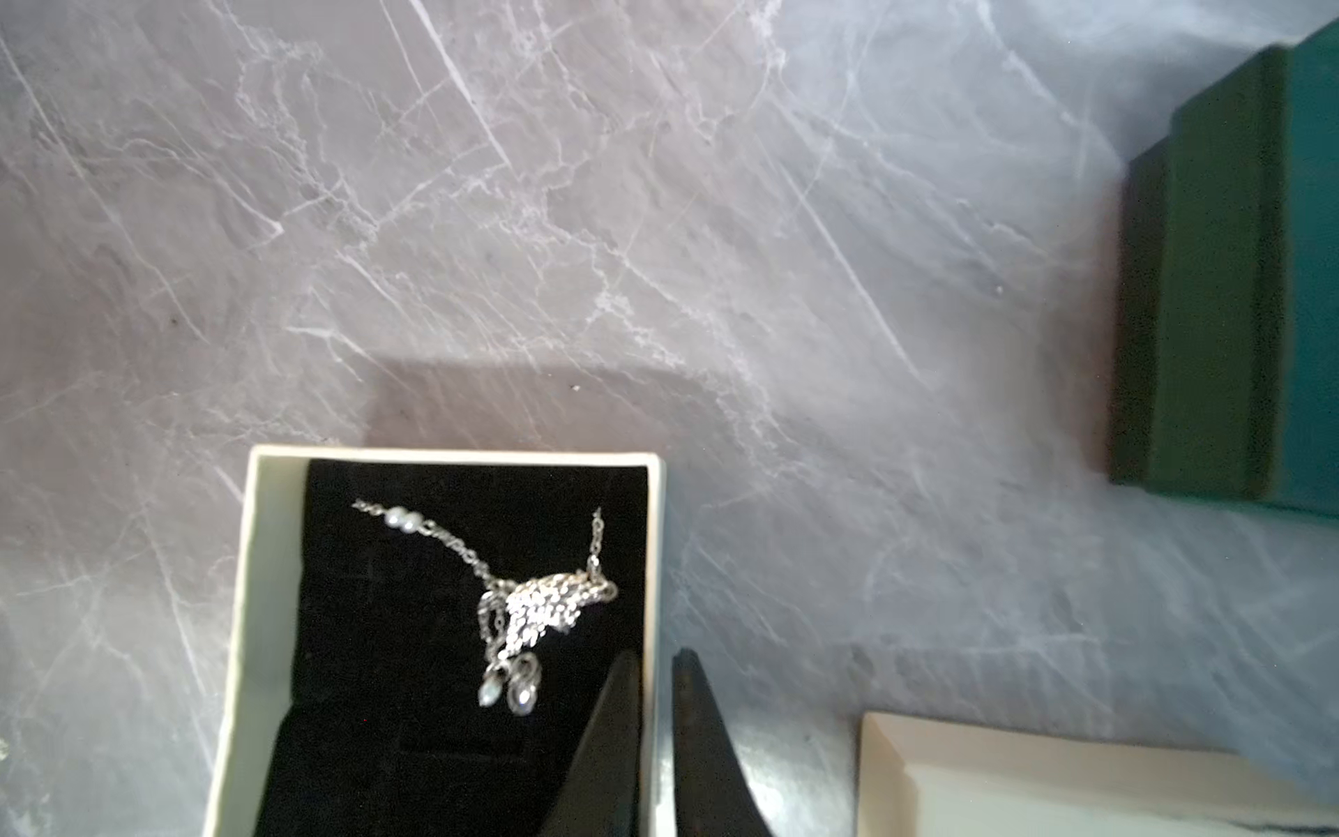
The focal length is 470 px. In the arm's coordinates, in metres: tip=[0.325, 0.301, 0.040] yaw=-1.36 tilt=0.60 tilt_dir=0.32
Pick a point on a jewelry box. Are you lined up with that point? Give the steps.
Jewelry box: at (263, 580)
Where the gripper would land, going straight down: (665, 634)
Gap right in the picture ≈ -0.087 m
Gap up in the picture ≈ 0.015 m
Picture right, in the arm's axes = (cos(yaw), sin(yaw)) = (cos(-1.36), sin(-1.36)) = (0.209, -0.978)
Picture up, in the arm's axes = (-sin(yaw), cos(yaw)) = (0.978, 0.209)
Move = gap right · picture right + gap up · picture up = -0.087 · (0.209, -0.978) + 0.015 · (0.978, 0.209) = (-0.004, 0.088) m
Target = tip + move = (0.325, 0.301) + (-0.004, 0.088) = (0.321, 0.389) m
Length of the move = √((-0.004)² + 0.088²) = 0.088 m
Lined up (within 0.02 m)? 0.088 ≥ 0.02, so no
